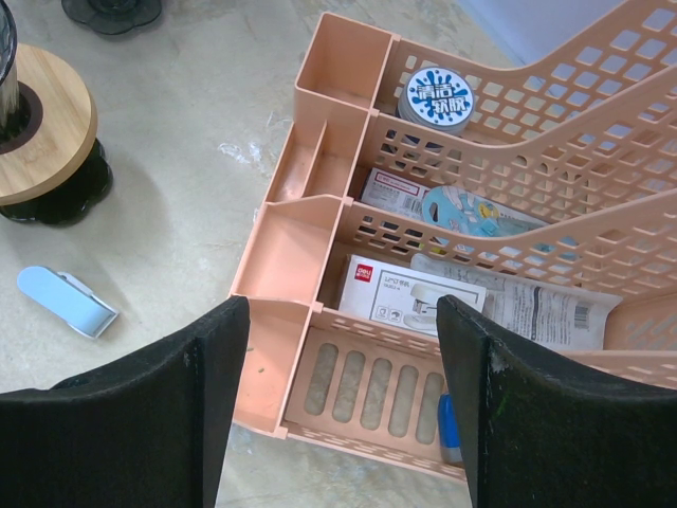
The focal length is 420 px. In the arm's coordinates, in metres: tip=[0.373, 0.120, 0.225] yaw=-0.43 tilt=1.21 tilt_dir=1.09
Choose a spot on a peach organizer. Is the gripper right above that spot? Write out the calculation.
Peach organizer: pixel (567, 142)
Going straight down, the gripper lands at: (307, 355)
Error right in the image ≈ 0.177 m
Error up in the image ≈ 0.143 m
Image right, in the arm's axes = (cos(yaw), sin(yaw)) = (cos(-0.43), sin(-0.43)) = (0.909, -0.417)
Image up, in the arm's axes = (-sin(yaw), cos(yaw)) = (0.417, 0.909)
Move = error right × image right + error up × image up = 0.177 × (0.909, -0.417) + 0.143 × (0.417, 0.909) = (0.221, 0.056) m
New position = tip + move = (0.373, 0.120) + (0.221, 0.056) = (0.594, 0.176) m
Distance to move = √(0.221² + 0.056²) = 0.228 m
Lined up (within 0.02 m)? 0.228 ≥ 0.02, so no
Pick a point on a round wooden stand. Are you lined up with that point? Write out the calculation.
Round wooden stand: pixel (55, 171)
Going straight down, the gripper lands at: (307, 355)
Error right in the image ≈ -0.173 m
Error up in the image ≈ 0.107 m
Image right, in the arm's axes = (cos(yaw), sin(yaw)) = (cos(-0.43), sin(-0.43)) = (0.909, -0.417)
Image up, in the arm's axes = (-sin(yaw), cos(yaw)) = (0.417, 0.909)
Move = error right × image right + error up × image up = -0.173 × (0.909, -0.417) + 0.107 × (0.417, 0.909) = (-0.113, 0.169) m
New position = tip + move = (0.373, 0.120) + (-0.113, 0.169) = (0.260, 0.289) m
Distance to move = √((-0.113)² + 0.169²) = 0.203 m
Lined up (within 0.02 m)? 0.203 ≥ 0.02, so no
